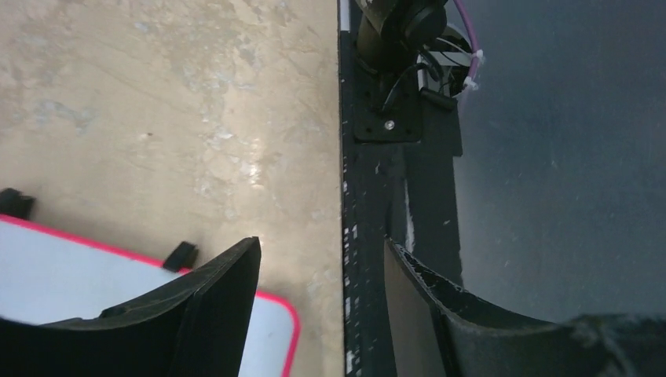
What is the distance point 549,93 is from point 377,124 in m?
0.205

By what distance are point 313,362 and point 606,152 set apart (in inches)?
14.88

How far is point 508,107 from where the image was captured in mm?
366

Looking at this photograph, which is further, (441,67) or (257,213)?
(441,67)

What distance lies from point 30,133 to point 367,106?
0.321 metres

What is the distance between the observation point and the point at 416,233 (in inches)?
12.77

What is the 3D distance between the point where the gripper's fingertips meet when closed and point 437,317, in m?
0.083

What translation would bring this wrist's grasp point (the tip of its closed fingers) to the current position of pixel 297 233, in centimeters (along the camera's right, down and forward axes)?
(-3.1, 1.6, 17.1)

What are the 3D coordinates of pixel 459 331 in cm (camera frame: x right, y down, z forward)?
(2.1, 2.4, 5.7)

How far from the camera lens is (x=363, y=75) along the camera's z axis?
0.351 m

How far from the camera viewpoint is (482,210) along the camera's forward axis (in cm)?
33.7

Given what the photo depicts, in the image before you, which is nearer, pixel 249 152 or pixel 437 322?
pixel 437 322

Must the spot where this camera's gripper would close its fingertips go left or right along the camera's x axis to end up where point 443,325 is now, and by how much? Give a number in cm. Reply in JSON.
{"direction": "right", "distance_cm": 2.9}

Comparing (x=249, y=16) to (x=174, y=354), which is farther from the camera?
(x=249, y=16)

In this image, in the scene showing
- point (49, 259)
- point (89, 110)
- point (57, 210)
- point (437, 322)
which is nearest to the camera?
point (437, 322)

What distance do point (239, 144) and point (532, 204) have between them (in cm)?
30.2

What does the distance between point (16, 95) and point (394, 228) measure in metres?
0.383

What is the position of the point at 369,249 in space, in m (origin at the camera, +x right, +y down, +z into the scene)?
(0.029, 0.055, 0.319)

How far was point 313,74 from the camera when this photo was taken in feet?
1.176

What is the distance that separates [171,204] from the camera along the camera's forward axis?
1.025 feet

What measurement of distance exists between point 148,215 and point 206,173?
0.064 m

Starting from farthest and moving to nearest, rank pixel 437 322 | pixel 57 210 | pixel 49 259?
1. pixel 57 210
2. pixel 49 259
3. pixel 437 322

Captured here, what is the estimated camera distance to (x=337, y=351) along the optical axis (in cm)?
30.0

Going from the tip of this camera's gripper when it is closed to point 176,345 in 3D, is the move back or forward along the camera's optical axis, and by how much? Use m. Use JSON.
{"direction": "back", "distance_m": 0.078}

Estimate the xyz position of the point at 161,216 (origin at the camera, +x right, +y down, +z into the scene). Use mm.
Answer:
(-163, 23, 309)

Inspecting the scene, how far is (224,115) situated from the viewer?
1.107 ft

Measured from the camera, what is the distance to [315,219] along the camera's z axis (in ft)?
1.064
